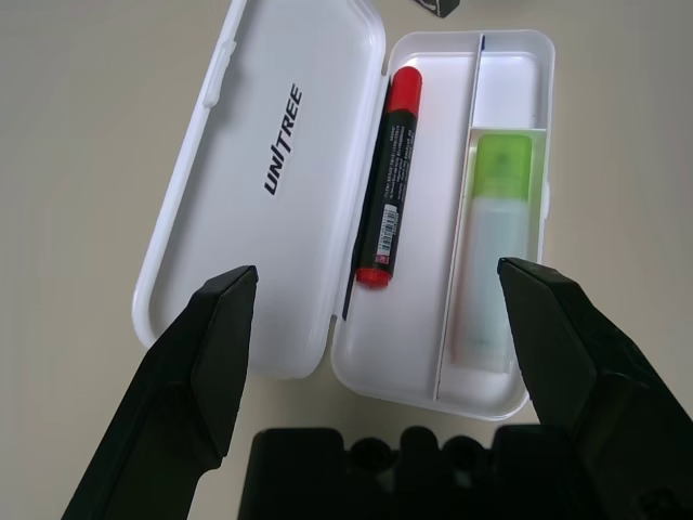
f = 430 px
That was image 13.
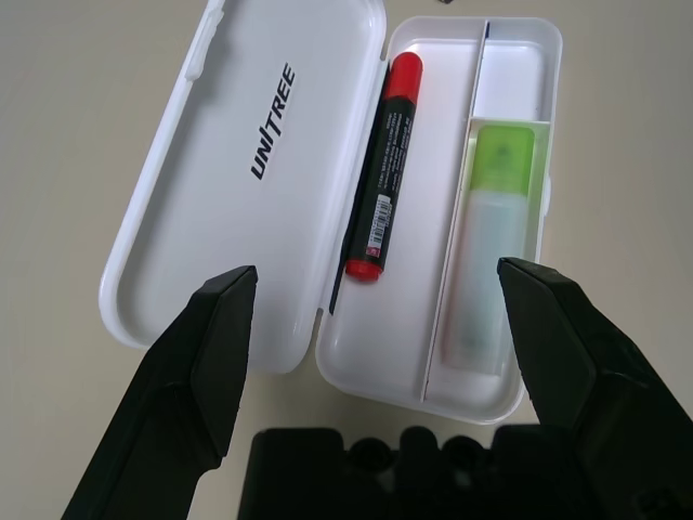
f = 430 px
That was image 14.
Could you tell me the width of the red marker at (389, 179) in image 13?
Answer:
2 cm.
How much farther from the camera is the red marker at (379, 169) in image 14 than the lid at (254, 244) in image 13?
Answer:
3 cm.
